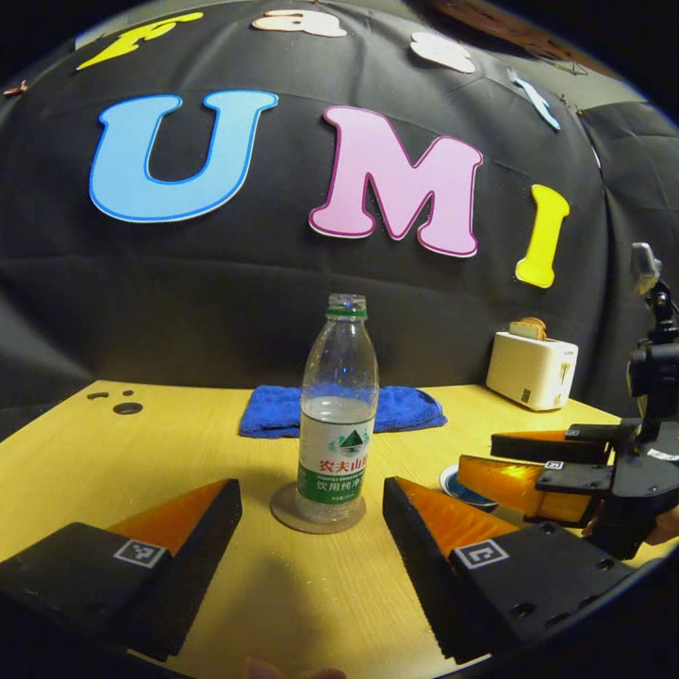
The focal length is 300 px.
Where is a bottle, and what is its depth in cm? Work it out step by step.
Position in the image: (340, 366)
Edge pixels: (301, 407), (376, 410)
Size in the image = sqrt((376 - 301)^2 + (410 - 407)^2) = 75 px
Real size ≈ 5.9 cm
Depth = focal length * real size / size in the image = 300 * 5.9 / 75 = 23.6 cm
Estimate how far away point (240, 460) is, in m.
0.357
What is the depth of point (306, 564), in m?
0.195
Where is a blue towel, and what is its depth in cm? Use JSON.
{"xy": [407, 408], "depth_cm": 48.6}
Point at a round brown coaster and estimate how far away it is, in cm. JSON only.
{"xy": [287, 515], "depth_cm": 25.8}
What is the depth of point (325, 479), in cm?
23.4
